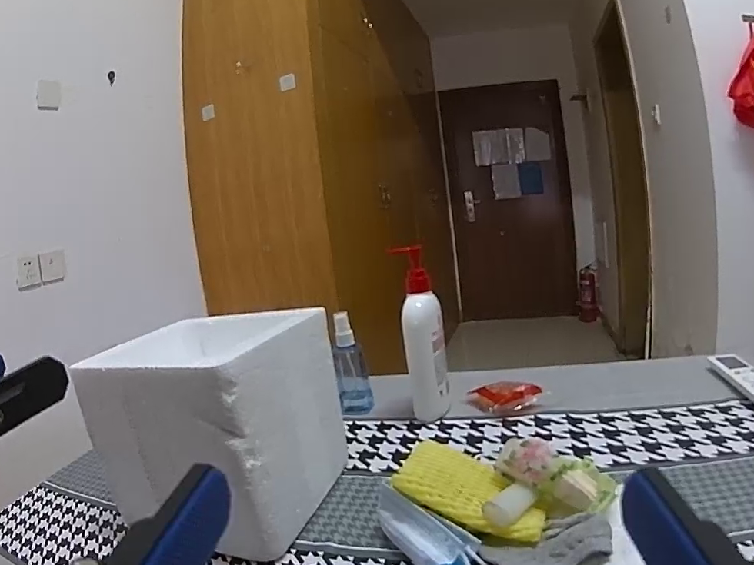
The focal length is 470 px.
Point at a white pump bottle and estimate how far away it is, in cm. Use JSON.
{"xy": [425, 348], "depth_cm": 52.0}
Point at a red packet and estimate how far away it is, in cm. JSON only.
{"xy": [505, 396], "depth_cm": 53.2}
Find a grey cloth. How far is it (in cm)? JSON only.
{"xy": [558, 548], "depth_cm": 28.1}
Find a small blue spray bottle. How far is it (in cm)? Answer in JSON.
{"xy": [350, 380], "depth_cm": 58.6}
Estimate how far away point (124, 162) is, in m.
1.285
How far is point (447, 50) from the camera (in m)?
3.597
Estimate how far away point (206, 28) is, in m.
1.450
